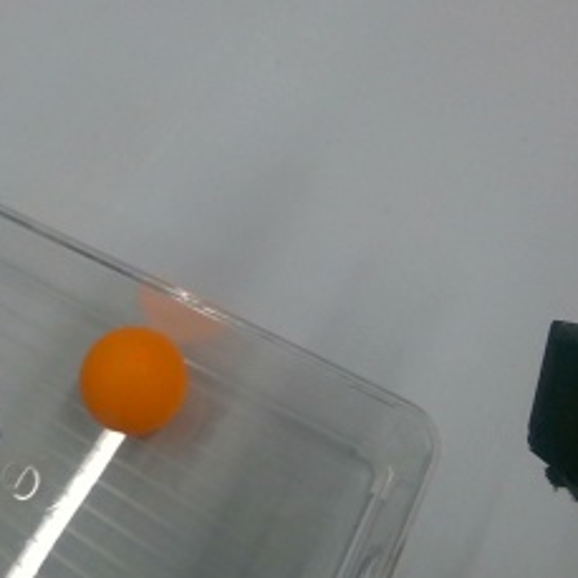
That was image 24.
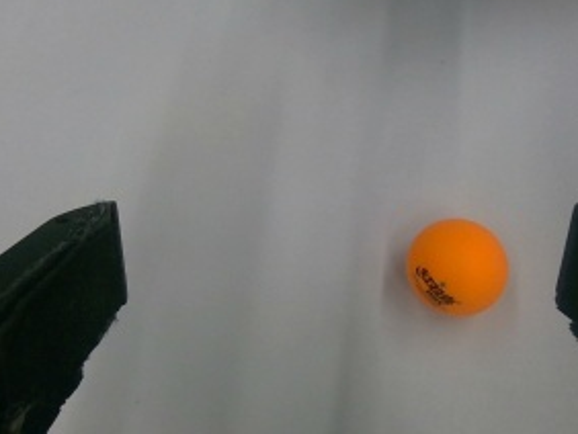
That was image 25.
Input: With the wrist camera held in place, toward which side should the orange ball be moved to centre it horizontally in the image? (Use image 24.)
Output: right
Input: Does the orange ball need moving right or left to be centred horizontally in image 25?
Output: left
